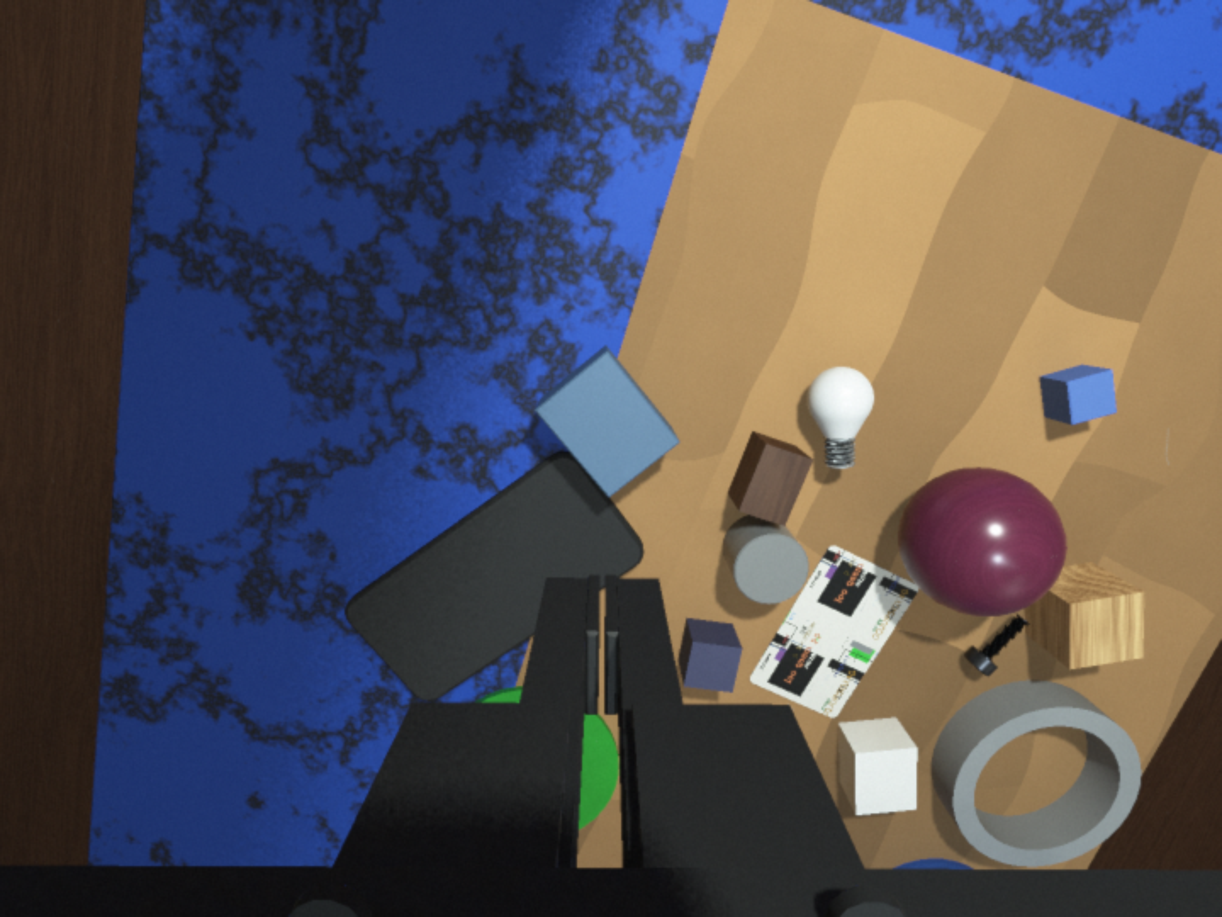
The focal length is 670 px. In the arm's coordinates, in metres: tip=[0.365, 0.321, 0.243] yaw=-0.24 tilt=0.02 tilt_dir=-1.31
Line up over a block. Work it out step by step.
Block: at (606, 421)
Going straight down, the gripper lands at: (599, 415)
Error right in the image ≈ 0.003 m
Error up in the image ≈ -0.003 m
Image right, in the arm's axes = (cos(yaw), sin(yaw)) = (cos(-0.24), sin(-0.24)) = (0.971, -0.238)
Image up, in the arm's axes = (-sin(yaw), cos(yaw)) = (0.238, 0.971)
Move = error right · image right + error up · image up = 0.003 · (0.971, -0.238) + (-0.003) · (0.238, 0.971) = (0.002, -0.004) m
New position = tip + move = (0.365, 0.321) + (0.002, -0.004) = (0.367, 0.317) m
Length of the move = √(0.002² + (-0.004)²) = 0.004 m
Lined up before moving (within 0.02 m)? 0.004 < 0.02, so yes
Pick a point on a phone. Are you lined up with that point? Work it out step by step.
Phone: at (491, 576)
Going straight down, the gripper lands at: (599, 415)
Error right in the image ≈ -0.053 m
Error up in the image ≈ -0.086 m
Image right, in the arm's axes = (cos(yaw), sin(yaw)) = (cos(-0.24), sin(-0.24)) = (0.971, -0.238)
Image up, in the arm's axes = (-sin(yaw), cos(yaw)) = (0.238, 0.971)
Move = error right · image right + error up · image up = -0.053 · (0.971, -0.238) + (-0.086) · (0.238, 0.971) = (-0.072, -0.071) m
New position = tip + move = (0.365, 0.321) + (-0.072, -0.071) = (0.293, 0.250) m
Length of the move = √((-0.072)² + (-0.071)²) = 0.101 m
Lined up (within 0.02 m)? 0.101 ≥ 0.02, so no
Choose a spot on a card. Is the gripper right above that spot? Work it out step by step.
Card: at (834, 632)
Going straight down, the gripper lands at: (599, 415)
Error right in the image ≈ 0.123 m
Error up in the image ≈ -0.120 m
Image right, in the arm's axes = (cos(yaw), sin(yaw)) = (cos(-0.24), sin(-0.24)) = (0.971, -0.238)
Image up, in the arm's axes = (-sin(yaw), cos(yaw)) = (0.238, 0.971)
Move = error right · image right + error up · image up = 0.123 · (0.971, -0.238) + (-0.120) · (0.238, 0.971) = (0.091, -0.146) m
New position = tip + move = (0.365, 0.321) + (0.091, -0.146) = (0.456, 0.175) m
Length of the move = √(0.091² + (-0.146)²) = 0.172 m
Lined up (within 0.02 m)? 0.172 ≥ 0.02, so no
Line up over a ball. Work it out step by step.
Ball: at (981, 542)
Going straight down, the gripper lands at: (599, 415)
Error right in the image ≈ 0.156 m
Error up in the image ≈ -0.046 m
Image right, in the arm's axes = (cos(yaw), sin(yaw)) = (cos(-0.24), sin(-0.24)) = (0.971, -0.238)
Image up, in the arm's axes = (-sin(yaw), cos(yaw)) = (0.238, 0.971)
Move = error right · image right + error up · image up = 0.156 · (0.971, -0.238) + (-0.046) · (0.238, 0.971) = (0.141, -0.082) m
New position = tip + move = (0.365, 0.321) + (0.141, -0.082) = (0.506, 0.239) m
Length of the move = √(0.141² + (-0.082)²) = 0.163 m
Lined up before moving (within 0.02 m)? 0.163 ≥ 0.02, so no
